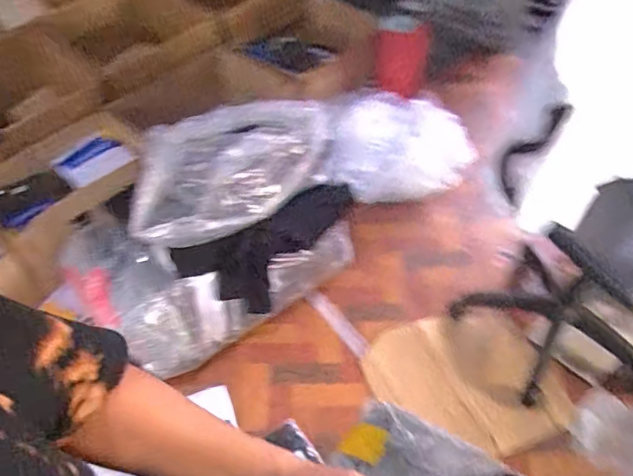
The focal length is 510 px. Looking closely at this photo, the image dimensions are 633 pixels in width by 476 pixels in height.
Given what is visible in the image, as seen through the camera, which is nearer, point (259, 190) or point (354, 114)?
point (259, 190)

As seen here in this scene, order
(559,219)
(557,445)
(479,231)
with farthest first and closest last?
(479,231) > (557,445) > (559,219)

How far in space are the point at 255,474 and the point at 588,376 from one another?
1318mm

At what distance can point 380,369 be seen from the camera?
4.963ft

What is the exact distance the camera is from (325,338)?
1572 millimetres

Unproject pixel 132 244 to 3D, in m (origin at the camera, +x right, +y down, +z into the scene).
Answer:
(-0.516, 0.018, 1.409)

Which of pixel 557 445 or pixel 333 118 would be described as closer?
pixel 557 445

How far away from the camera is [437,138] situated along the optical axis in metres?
2.07

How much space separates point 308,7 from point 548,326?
5.549 feet

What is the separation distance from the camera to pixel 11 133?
2023mm

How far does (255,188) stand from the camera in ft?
4.31

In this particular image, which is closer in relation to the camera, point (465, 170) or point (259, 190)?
point (259, 190)

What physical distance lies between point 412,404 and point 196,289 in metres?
0.69

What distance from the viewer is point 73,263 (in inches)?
61.50

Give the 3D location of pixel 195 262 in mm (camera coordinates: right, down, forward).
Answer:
(-325, 66, 1358)

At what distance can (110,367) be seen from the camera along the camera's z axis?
387 millimetres

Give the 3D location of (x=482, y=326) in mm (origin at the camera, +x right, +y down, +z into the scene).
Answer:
(501, 270, 1575)

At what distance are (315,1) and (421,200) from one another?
107.9 cm

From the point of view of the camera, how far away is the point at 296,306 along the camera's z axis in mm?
1618

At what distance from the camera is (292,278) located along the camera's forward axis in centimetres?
159.1

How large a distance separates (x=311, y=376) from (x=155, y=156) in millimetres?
763

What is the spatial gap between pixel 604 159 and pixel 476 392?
0.69m

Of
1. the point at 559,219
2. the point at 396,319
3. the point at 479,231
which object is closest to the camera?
the point at 559,219
